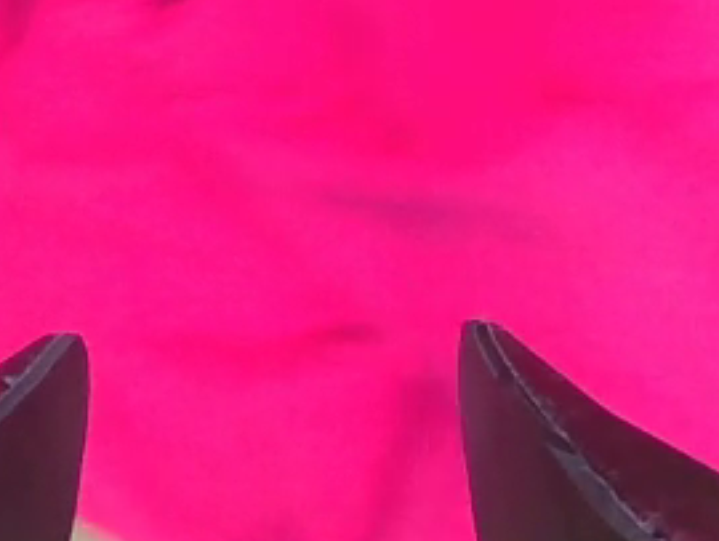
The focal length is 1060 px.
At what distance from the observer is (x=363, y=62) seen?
263mm

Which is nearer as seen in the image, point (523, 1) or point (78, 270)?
point (523, 1)

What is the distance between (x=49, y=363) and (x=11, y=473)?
20 mm

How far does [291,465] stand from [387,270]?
61 millimetres

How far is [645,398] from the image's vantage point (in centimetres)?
28.3

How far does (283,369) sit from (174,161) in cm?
6.3

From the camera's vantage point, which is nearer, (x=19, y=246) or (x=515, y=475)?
(x=515, y=475)

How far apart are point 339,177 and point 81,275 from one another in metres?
0.075

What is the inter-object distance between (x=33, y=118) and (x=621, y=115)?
15.2 centimetres

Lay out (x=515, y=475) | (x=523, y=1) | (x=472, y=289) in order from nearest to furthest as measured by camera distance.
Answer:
1. (x=515, y=475)
2. (x=523, y=1)
3. (x=472, y=289)

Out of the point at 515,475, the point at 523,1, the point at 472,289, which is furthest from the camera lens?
the point at 472,289

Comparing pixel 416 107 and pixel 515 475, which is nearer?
pixel 515 475

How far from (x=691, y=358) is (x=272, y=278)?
11.1cm

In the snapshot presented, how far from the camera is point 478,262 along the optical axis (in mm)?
276

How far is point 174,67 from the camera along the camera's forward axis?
0.874 ft

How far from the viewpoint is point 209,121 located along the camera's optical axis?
26.9 cm

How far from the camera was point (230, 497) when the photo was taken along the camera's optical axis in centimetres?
29.6

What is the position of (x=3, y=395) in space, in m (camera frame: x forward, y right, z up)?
(0.115, -0.039, -0.014)

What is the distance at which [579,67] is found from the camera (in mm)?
260

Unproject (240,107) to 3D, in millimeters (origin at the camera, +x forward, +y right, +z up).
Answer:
(267, -30, 42)

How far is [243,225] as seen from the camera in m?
0.276

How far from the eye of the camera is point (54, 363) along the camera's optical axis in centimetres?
12.9

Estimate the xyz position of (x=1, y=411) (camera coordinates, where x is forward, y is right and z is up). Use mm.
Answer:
(110, -38, -15)
